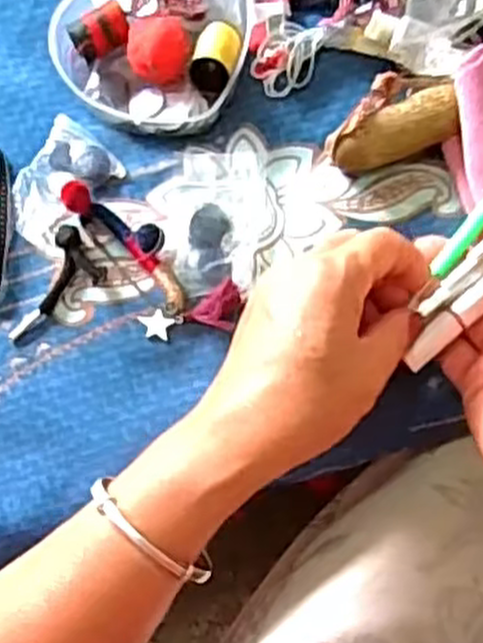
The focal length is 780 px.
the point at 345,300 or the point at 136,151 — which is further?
the point at 136,151

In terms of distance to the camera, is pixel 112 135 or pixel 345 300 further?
pixel 112 135

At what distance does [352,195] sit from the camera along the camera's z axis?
42.5cm

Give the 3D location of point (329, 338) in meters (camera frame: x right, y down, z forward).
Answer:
(0.035, 0.009, 0.319)

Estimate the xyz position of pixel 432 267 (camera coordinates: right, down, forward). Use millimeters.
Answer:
(89, -23, 384)

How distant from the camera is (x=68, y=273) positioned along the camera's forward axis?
409mm

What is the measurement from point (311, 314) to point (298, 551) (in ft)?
0.596

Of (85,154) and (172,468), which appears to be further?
(85,154)

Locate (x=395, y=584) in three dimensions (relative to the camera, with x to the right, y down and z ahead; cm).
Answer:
(7.9, 13.6, 39.1)

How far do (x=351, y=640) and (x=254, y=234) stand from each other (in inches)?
8.51

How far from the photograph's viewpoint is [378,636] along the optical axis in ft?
1.263

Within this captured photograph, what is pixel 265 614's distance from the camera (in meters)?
0.425

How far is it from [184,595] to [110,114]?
1.797 ft

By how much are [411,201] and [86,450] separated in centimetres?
21.0

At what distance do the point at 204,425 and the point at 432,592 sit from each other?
0.163m

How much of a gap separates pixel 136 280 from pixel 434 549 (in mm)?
207

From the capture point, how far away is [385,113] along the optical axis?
1.357ft

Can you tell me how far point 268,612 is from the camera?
1.390 ft

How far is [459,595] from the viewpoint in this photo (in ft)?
1.284

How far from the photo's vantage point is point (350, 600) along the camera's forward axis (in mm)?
395

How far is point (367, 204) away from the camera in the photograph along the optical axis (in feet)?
1.387
